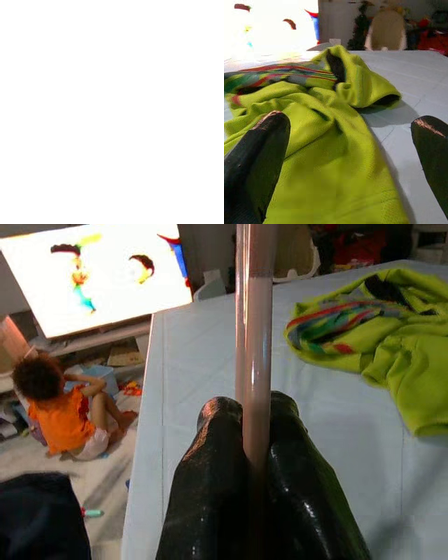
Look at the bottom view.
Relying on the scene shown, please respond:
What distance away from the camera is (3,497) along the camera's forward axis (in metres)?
0.380

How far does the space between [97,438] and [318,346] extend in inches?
46.40

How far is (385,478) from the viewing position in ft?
0.677

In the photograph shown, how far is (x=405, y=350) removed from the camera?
29.8 cm

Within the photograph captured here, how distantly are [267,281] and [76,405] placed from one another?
1.360 meters

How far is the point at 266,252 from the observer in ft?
0.219

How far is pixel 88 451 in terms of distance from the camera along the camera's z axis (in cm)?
127.6

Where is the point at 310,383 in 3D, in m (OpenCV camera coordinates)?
(0.097, -0.009, 0.331)

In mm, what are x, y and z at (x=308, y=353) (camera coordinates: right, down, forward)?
(105, -49, 362)

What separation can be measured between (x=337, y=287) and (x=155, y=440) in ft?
1.983

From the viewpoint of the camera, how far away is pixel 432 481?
0.656ft

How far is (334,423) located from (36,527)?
40.0 cm

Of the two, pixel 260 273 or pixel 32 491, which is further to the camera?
pixel 32 491

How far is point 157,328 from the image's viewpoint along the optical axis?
61.1cm

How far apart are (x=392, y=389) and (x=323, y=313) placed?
0.131 meters

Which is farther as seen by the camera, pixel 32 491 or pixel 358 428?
pixel 32 491

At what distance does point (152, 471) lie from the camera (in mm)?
242

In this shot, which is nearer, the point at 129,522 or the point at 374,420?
the point at 129,522

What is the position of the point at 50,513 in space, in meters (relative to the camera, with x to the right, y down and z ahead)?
(-0.247, 0.171, 0.397)

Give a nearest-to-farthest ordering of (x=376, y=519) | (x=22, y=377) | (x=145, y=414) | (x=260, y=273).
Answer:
(x=260, y=273), (x=376, y=519), (x=145, y=414), (x=22, y=377)

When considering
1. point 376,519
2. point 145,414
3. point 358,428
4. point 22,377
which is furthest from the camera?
point 22,377

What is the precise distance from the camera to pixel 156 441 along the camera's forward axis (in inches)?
10.85
